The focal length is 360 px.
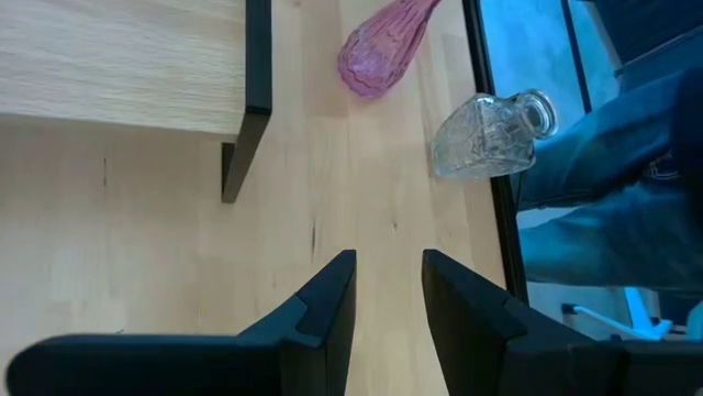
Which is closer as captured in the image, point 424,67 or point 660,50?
point 424,67

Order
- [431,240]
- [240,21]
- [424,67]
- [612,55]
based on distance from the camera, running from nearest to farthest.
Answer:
[240,21] → [431,240] → [424,67] → [612,55]

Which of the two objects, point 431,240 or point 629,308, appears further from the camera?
point 629,308

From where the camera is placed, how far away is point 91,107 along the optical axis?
0.14 meters

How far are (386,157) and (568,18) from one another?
260.5 centimetres

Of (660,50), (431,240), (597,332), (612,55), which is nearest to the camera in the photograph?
(431,240)

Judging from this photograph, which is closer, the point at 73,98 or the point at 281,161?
the point at 73,98

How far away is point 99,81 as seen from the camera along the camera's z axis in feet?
0.48

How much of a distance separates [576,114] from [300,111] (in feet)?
7.35

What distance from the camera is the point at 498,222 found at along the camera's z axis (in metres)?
0.43

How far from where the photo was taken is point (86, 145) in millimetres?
266

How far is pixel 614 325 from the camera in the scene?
1505 millimetres

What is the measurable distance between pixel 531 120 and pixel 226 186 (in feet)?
0.84

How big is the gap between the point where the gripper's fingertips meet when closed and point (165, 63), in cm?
13.4

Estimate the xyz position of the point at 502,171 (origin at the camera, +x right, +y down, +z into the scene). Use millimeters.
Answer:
(146, -30, 350)

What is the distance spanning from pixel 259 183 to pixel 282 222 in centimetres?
4.1

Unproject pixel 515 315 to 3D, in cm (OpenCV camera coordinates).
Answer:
(3.0, 2.1, 6.6)

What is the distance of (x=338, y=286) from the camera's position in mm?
78

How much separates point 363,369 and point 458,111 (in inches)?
10.15

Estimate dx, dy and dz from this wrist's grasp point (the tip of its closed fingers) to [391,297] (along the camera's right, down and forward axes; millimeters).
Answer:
(26, 74, 237)

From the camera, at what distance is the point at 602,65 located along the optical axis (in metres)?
2.33

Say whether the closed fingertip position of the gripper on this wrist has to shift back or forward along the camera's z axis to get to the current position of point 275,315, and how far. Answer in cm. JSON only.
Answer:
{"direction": "back", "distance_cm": 4.4}

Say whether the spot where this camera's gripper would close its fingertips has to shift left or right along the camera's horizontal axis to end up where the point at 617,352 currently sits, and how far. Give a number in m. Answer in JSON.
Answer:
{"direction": "right", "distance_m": 0.017}

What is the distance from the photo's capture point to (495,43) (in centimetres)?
189.3

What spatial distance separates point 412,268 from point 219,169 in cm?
20.8

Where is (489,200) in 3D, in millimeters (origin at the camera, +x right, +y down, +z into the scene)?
(163, -1, 429)

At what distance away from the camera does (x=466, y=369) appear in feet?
0.24
